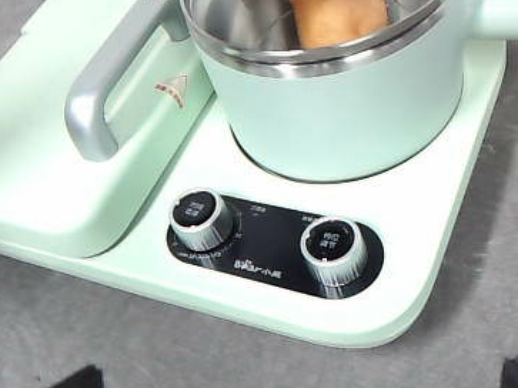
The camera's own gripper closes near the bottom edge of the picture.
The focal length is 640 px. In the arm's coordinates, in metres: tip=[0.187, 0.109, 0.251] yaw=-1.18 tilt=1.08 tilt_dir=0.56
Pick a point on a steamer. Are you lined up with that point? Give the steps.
Steamer: at (347, 104)
Going straight down, the gripper lands: below the picture
Offset right in the picture ≈ -0.008 m
Offset up in the picture ≈ 0.203 m
Picture right, in the arm's axes = (cos(yaw), sin(yaw)) = (cos(-1.18), sin(-1.18)) = (0.381, -0.925)
Picture up, in the arm's axes = (-sin(yaw), cos(yaw)) = (0.925, 0.381)
Move = offset right × picture right + offset up × picture up = -0.008 × (0.381, -0.925) + 0.203 × (0.925, 0.381) = (0.185, 0.085) m
Target = tip + move = (0.187, 0.109) + (0.185, 0.085) = (0.372, 0.194) m
Distance to move = √(0.185² + 0.085²) = 0.204 m
Lined up (within 0.02 m)? 0.204 ≥ 0.02, so no
